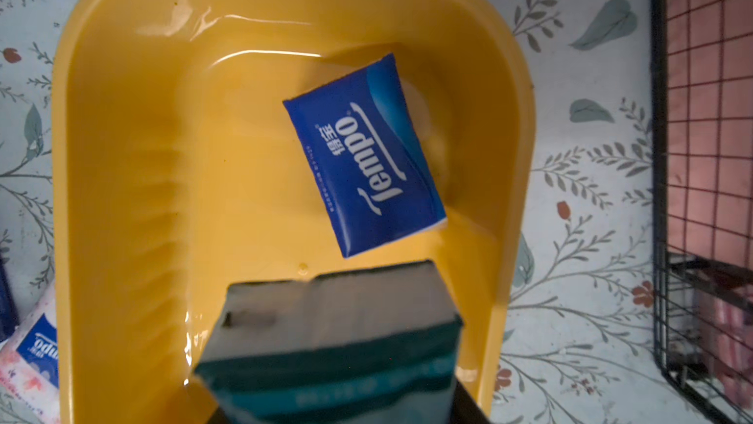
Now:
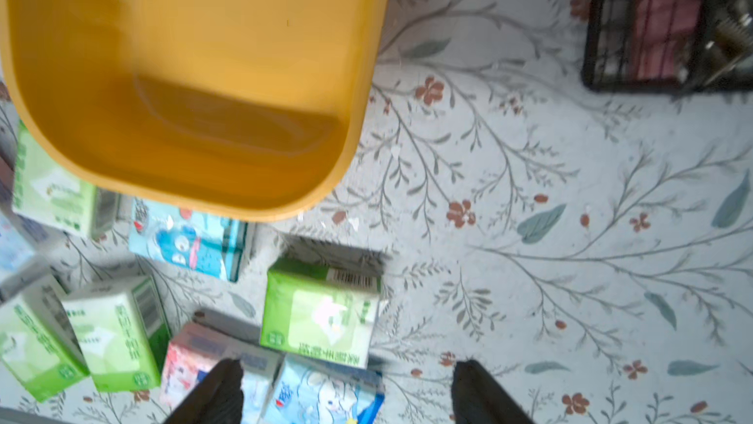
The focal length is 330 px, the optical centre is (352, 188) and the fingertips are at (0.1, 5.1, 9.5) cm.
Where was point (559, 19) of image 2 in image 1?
[623, 306]
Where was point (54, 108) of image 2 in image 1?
out of view
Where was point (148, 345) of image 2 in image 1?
out of view
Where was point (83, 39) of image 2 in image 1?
[142, 397]
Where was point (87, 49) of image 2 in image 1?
[145, 403]
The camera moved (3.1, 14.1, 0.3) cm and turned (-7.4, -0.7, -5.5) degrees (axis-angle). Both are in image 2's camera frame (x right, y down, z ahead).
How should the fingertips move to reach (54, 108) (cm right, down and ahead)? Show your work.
Same point in image 1: out of view, so can't triangulate
Depth ~ 16.3 cm
Right of the camera ~ -14.7 cm
Down from the camera ~ -3.7 cm
Offset = (right, down, depth) - fingertips = (-14.7, -3.7, 16.3) - (0.1, 5.1, 9.5) = (-14.8, -8.8, 6.8) cm
Between the fingers? no
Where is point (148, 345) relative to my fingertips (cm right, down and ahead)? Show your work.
Same point in image 1: out of view, so can't triangulate
Depth ~ 23.5 cm
Right of the camera ~ -14.5 cm
Down from the camera ~ 10.4 cm
Offset = (right, down, depth) - fingertips = (-14.5, 10.4, 23.5) - (0.1, 5.1, 9.5) = (-14.6, 5.3, 14.0) cm
Between the fingers? no
